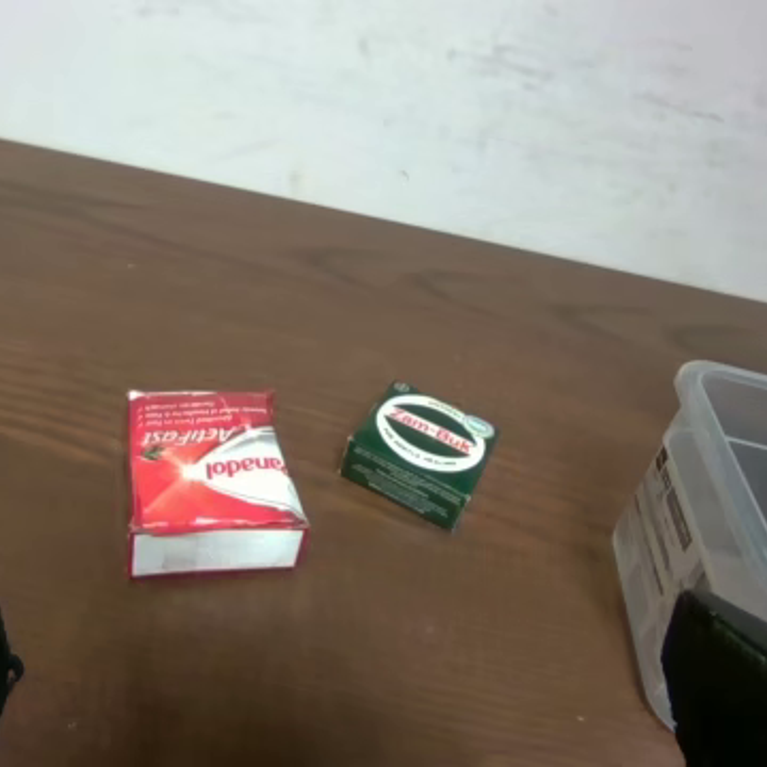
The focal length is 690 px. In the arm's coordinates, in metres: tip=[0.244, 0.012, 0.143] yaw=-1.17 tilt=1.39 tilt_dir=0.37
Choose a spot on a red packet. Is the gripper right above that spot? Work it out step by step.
Red packet: pixel (218, 518)
Going straight down, the gripper lands: below the image
Error right in the image ~ -0.015 m
Error up in the image ~ 0.127 m
Image right, in the arm's axes = (cos(yaw), sin(yaw)) = (cos(-1.17), sin(-1.17)) = (0.390, -0.921)
Image up, in the arm's axes = (-sin(yaw), cos(yaw)) = (0.921, 0.390)
Move = error right * image right + error up * image up = -0.015 * (0.390, -0.921) + 0.127 * (0.921, 0.390) = (0.111, 0.063) m
Goal = tip + move = (0.244, 0.012) + (0.111, 0.063) = (0.355, 0.075) m
Length of the move = sqrt(0.111**2 + 0.063**2) = 0.128 m
Lined up (within 0.02 m)? 0.128 >= 0.02, so no
